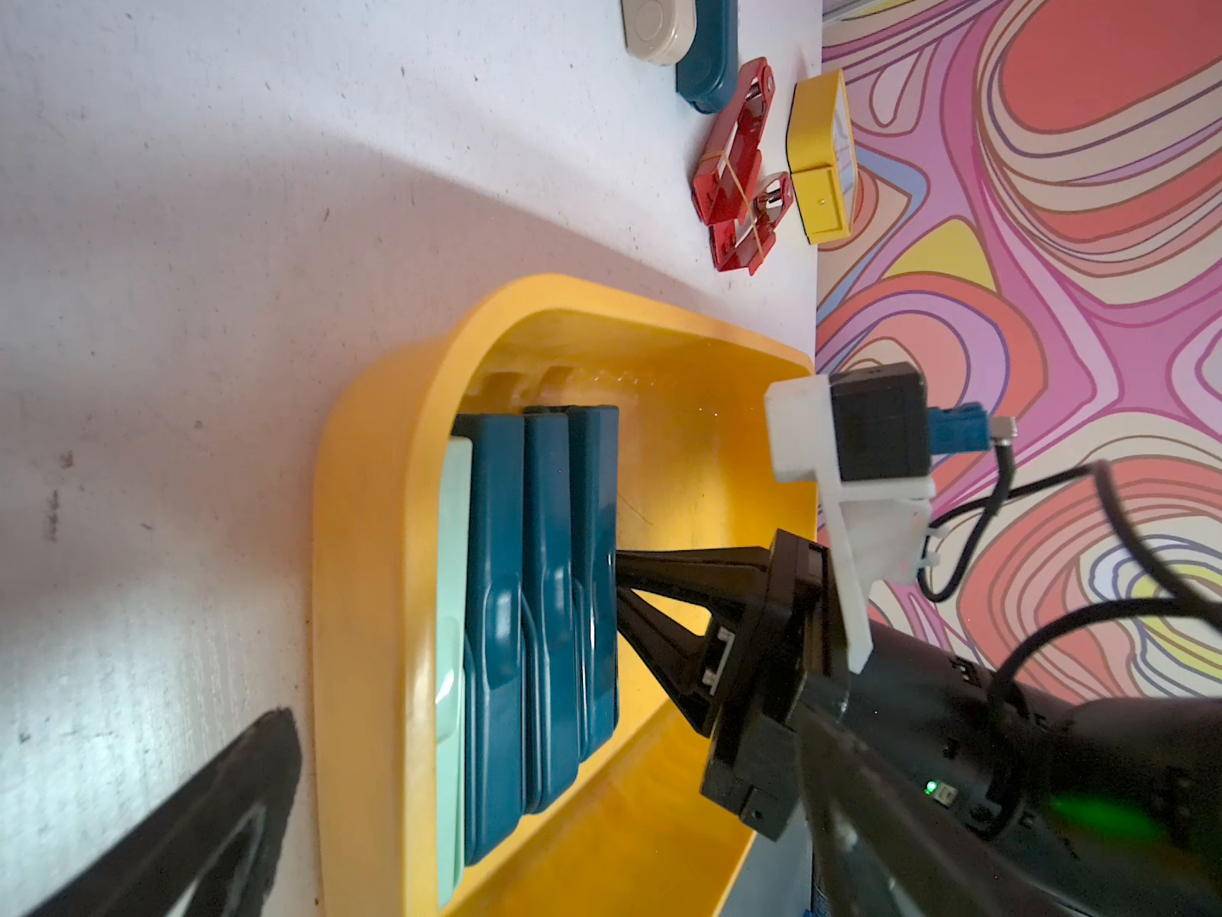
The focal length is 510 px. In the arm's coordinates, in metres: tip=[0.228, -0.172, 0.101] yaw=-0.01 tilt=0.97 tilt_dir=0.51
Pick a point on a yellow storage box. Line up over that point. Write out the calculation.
Yellow storage box: pixel (631, 845)
Spot straight below the gripper: (300, 627)
Offset right in the image ~ 0.145 m
Offset up in the image ~ -0.138 m
Image right, in the arm's axes = (cos(yaw), sin(yaw)) = (cos(-0.01), sin(-0.01)) = (1.000, -0.010)
Image up, in the arm's axes = (-sin(yaw), cos(yaw)) = (0.010, 1.000)
Move = offset right * image right + offset up * image up = 0.145 * (1.000, -0.010) + (-0.138) * (0.010, 1.000) = (0.144, -0.139) m
Target = tip + move = (0.228, -0.172) + (0.144, -0.139) = (0.372, -0.311) m
Length of the move = sqrt(0.144**2 + (-0.139)**2) = 0.200 m
Lined up to begin with (within 0.02 m)? 0.200 >= 0.02, so no
